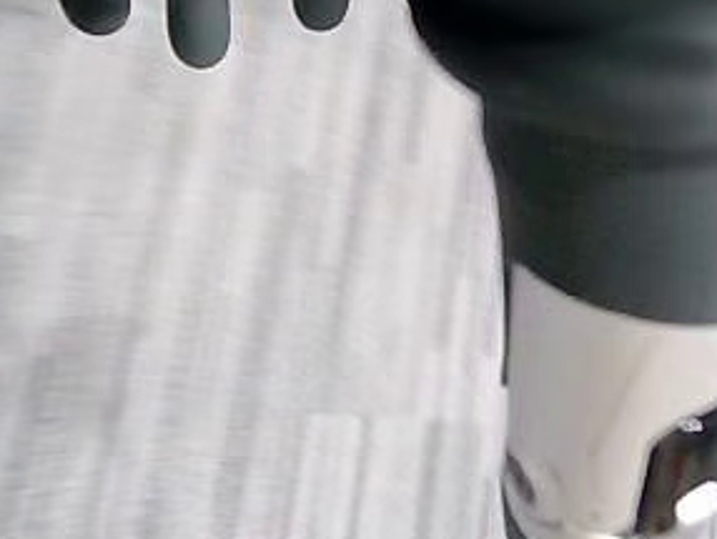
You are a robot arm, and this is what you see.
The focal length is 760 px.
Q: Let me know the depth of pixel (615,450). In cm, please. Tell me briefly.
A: Maybe 8.6 cm.
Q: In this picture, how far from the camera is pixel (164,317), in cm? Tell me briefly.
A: Maybe 69.3 cm.
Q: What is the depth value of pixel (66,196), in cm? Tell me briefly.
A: Around 61.9 cm.
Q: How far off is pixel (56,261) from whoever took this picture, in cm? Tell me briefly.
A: Pixel (56,261) sits about 61.7 cm away.
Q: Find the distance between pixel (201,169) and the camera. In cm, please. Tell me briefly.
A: 70.7 cm.
